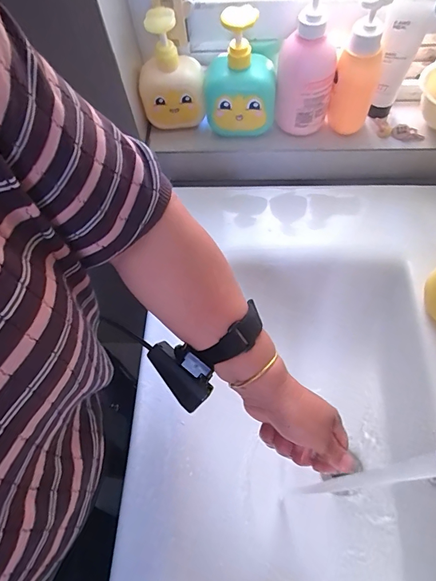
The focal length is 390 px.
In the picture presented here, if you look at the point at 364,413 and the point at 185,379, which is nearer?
the point at 185,379

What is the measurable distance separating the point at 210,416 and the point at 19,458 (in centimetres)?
27.7

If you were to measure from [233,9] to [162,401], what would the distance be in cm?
49.6

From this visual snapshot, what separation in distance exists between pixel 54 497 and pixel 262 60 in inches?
22.63

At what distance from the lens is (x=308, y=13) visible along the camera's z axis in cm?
48.1

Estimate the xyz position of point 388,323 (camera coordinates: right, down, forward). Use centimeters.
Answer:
(24.3, 4.6, 55.4)

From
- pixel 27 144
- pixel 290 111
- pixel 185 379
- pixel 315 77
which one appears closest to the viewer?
pixel 27 144

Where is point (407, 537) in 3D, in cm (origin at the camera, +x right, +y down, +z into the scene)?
(24.5, 31.9, 50.8)

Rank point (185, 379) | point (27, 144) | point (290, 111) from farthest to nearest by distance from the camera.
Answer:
point (290, 111) → point (185, 379) → point (27, 144)

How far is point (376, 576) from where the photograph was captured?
496 mm

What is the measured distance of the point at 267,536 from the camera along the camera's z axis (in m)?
0.513

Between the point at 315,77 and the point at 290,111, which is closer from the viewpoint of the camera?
the point at 315,77

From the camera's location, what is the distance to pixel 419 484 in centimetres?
51.9

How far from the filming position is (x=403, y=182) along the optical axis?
615mm

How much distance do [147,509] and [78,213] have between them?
331 millimetres

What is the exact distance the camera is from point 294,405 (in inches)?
14.48

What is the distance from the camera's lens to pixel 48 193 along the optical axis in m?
0.250

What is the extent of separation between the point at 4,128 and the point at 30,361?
0.131 metres

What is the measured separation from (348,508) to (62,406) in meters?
0.445

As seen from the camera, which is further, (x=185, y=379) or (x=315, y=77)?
(x=315, y=77)

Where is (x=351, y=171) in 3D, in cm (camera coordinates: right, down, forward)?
(21.3, -19.0, 61.9)

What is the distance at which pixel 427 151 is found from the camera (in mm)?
590

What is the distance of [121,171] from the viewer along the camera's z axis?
28.2 centimetres
